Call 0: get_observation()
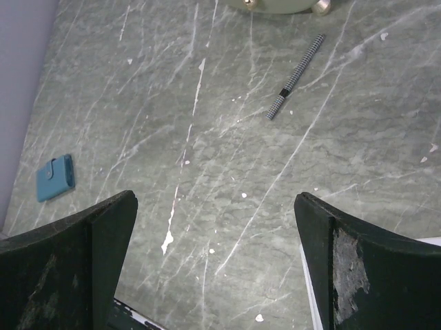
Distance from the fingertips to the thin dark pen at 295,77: 27.3cm.
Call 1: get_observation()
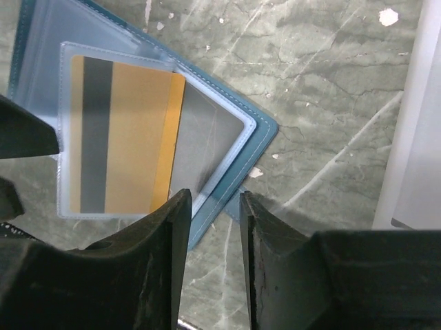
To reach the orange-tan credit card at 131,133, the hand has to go left.
